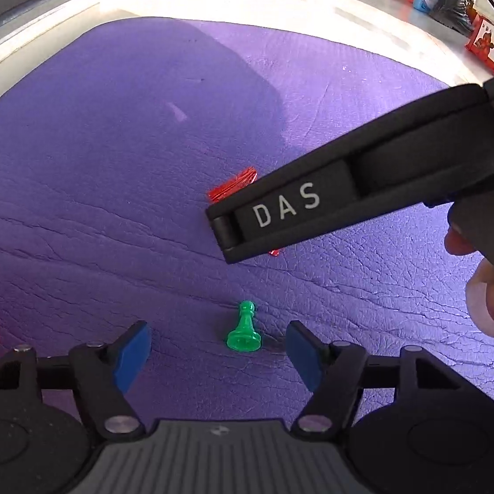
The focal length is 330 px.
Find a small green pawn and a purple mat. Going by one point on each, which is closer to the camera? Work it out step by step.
Small green pawn: pixel (243, 329), depth ~ 15.7 cm
Purple mat: pixel (90, 175), depth ~ 22.8 cm
Compare the depths: 15.7 < 22.8
Answer: small green pawn
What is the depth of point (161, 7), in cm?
55.2
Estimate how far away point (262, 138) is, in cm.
25.8
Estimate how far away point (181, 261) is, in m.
0.190
